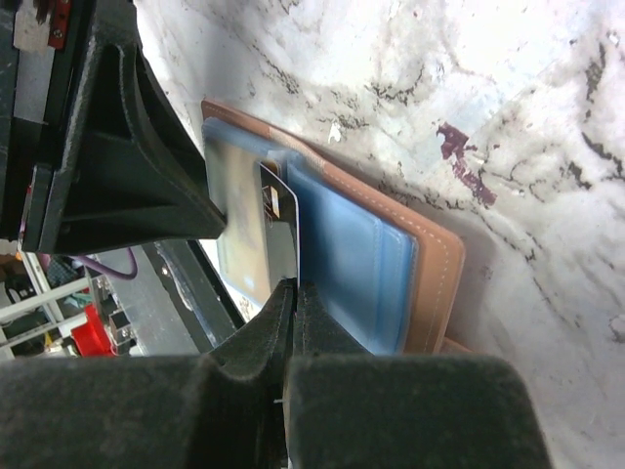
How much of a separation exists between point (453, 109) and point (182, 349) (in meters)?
0.45

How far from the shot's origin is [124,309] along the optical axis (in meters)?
0.73

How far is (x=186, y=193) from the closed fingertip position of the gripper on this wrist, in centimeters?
6.7

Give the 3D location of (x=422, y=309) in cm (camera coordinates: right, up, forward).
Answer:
(3.3, -2.2, 11.8)

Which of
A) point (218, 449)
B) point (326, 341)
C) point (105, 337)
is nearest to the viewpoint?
point (218, 449)

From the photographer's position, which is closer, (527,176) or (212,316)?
(527,176)

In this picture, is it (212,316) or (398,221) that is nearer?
(398,221)

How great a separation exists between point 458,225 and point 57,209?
0.14 metres

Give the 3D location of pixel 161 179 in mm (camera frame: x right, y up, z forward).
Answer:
(-63, 24, 156)

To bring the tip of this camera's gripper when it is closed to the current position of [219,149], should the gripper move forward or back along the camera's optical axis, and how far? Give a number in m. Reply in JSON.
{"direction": "forward", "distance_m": 0.035}

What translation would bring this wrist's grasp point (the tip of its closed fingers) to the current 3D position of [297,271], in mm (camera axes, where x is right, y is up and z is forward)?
(-1, 6, 0)

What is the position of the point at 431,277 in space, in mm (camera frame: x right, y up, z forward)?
(34, -12, 111)

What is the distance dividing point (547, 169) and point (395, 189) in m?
0.05

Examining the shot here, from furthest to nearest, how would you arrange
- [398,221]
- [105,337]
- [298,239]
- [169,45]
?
[105,337]
[169,45]
[298,239]
[398,221]

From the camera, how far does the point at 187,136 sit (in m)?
0.19

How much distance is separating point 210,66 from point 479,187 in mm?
144

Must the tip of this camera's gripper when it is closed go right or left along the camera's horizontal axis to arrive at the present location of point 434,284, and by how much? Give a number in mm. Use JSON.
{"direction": "right", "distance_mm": 40}

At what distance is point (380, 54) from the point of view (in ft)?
0.37

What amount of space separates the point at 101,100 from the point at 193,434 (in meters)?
0.12

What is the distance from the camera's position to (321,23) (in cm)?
12.4

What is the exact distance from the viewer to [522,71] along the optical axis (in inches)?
3.37

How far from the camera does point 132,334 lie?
2.508ft

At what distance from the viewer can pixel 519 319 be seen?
10.9 cm

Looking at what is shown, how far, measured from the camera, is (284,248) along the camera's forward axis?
158 mm

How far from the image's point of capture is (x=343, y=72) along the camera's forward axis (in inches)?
4.92

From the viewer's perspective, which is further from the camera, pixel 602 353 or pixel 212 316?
pixel 212 316

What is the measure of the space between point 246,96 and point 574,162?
0.436 ft
